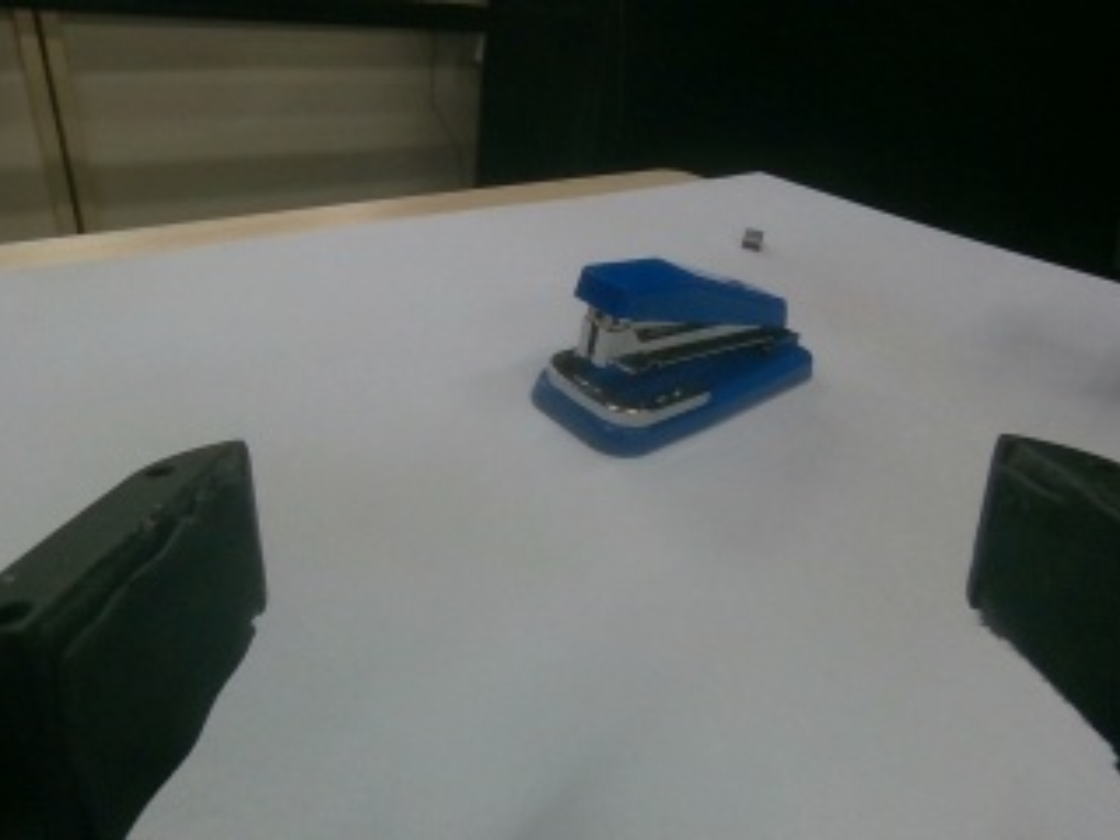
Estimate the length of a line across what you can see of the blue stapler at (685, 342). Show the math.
True size ~ 7.0 cm
Endpoints: (646, 448), (710, 278)
Apparent size = sqrt((710 - 646)**2 + (448 - 278)**2) = 182 px
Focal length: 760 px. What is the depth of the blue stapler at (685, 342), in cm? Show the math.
Depth = focal length * true size / apparent size = 760 * 7.0 / 182 = 29.2 cm
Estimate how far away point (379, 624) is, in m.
0.197
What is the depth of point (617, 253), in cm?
47.2
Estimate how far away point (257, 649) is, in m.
0.185
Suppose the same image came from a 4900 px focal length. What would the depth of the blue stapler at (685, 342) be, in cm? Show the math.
Depth = focal length * true size / apparent size = 4900 * 7.0 / 182 = 188.5 cm
